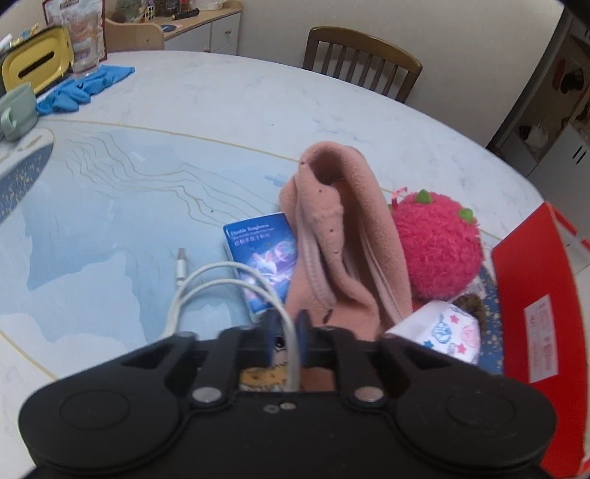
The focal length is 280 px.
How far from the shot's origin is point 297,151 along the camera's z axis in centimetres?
29.9

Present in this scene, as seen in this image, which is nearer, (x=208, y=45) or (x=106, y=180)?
(x=106, y=180)

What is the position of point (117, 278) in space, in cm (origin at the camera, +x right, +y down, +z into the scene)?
(-13.4, 1.9, 18.4)

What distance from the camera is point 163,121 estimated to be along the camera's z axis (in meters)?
0.29

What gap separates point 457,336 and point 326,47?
3.472 feet

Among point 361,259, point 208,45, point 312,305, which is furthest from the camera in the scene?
point 208,45

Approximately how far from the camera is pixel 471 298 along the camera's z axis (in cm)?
19.3

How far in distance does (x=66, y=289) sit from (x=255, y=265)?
0.523 feet

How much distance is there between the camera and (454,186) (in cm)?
33.5

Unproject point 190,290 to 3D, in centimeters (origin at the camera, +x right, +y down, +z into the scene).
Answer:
(-7.2, 2.7, 19.2)

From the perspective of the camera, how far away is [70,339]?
150 mm

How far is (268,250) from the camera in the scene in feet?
0.62

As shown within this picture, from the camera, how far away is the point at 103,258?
7.46 inches

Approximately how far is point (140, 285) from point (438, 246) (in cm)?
22.2

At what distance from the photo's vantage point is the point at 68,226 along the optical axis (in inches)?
7.72

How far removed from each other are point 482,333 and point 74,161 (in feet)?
1.55

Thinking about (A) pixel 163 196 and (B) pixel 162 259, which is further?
(A) pixel 163 196

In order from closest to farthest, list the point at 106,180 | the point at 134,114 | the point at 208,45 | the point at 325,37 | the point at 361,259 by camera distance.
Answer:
1. the point at 361,259
2. the point at 106,180
3. the point at 134,114
4. the point at 208,45
5. the point at 325,37

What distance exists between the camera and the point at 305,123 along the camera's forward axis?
33.6 centimetres

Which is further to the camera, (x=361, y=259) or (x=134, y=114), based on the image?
(x=134, y=114)

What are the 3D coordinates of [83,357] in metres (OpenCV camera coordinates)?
(-0.148, 0.075, 0.146)

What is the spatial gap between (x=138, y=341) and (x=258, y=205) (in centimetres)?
15.4

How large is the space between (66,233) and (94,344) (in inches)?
4.46
